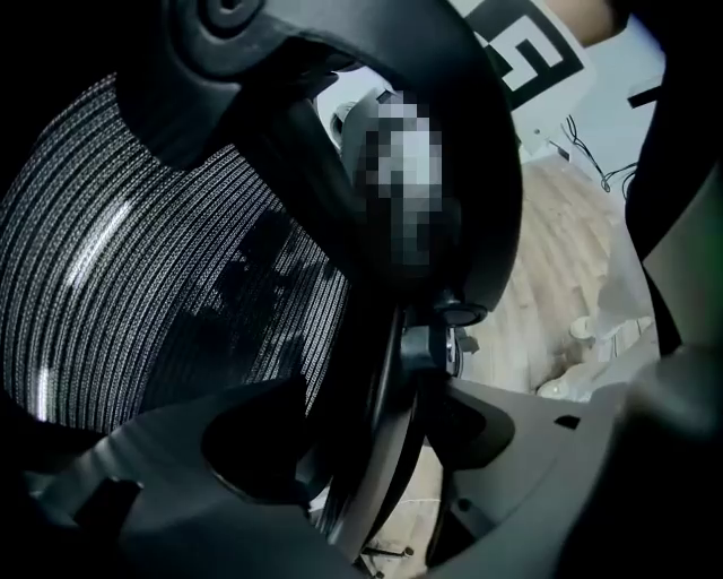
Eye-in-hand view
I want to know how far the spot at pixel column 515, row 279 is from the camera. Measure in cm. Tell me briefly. I'd estimate 85.8 cm.
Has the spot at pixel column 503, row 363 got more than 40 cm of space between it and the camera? yes
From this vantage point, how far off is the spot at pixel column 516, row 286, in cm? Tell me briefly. It's roughly 83.9 cm from the lens.
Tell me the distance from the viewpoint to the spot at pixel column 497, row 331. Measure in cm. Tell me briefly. The camera is 81.2 cm from the spot at pixel column 497, row 331.
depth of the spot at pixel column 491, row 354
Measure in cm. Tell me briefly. 78.5 cm from the camera.
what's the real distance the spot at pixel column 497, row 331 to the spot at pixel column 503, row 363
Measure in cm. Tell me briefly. They're about 18.1 cm apart.
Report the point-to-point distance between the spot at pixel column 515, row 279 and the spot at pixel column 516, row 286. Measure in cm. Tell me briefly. Close to 4.9 cm.
